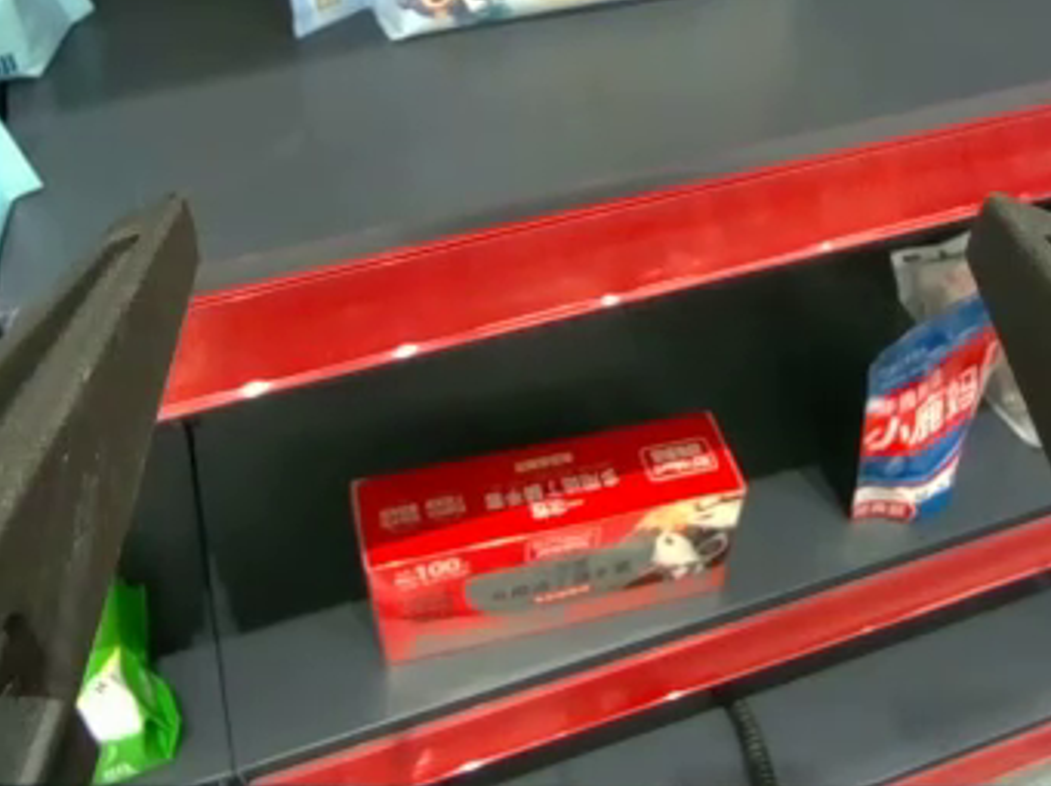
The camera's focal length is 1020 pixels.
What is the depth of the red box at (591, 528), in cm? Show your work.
Real size ≈ 23.4 cm
Opposite edges: (369, 572), (741, 499)
Size in pixels = √((741 - 369)² + (572 - 499)²) = 379 px
Depth = focal length · real size / size in pixels = 1020 · 23.4 / 379 = 63.0 cm
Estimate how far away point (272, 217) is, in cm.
37.1
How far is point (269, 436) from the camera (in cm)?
83.0
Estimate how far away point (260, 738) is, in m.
0.648
